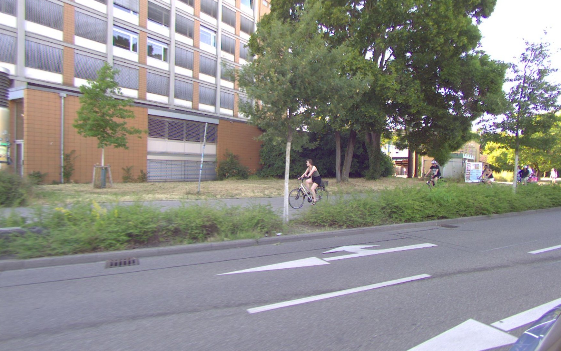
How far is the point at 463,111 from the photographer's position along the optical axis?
21070mm

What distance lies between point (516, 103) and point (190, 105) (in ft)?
108

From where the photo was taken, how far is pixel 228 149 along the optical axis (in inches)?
1018

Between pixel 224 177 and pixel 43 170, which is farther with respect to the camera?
pixel 224 177

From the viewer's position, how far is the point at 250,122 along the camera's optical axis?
341 inches

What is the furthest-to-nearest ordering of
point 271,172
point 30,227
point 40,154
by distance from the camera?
point 271,172
point 40,154
point 30,227

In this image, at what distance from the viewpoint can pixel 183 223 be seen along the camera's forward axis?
6.80 meters

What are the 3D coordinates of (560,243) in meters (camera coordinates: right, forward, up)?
(6.09, 7.03, -1.43)

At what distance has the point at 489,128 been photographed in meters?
13.9

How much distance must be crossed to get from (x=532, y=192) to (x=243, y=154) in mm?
19567

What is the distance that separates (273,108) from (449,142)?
19540 mm

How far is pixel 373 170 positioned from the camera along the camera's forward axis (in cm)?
2568

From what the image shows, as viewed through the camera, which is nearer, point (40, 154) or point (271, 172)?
point (40, 154)

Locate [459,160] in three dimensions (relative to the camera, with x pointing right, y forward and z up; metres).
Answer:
(16.55, 29.71, 1.37)

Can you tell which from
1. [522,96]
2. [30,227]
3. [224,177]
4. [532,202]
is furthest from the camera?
[224,177]

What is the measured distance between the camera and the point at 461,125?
64.5 feet

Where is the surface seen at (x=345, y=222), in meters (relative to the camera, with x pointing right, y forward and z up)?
(1.70, 8.36, -1.18)

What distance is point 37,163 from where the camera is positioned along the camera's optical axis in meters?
16.6

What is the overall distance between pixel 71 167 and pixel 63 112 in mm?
2871

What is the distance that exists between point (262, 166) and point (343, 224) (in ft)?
68.5

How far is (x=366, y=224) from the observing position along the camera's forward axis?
8.60 meters

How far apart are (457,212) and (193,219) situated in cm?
855

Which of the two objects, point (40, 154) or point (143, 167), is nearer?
point (40, 154)
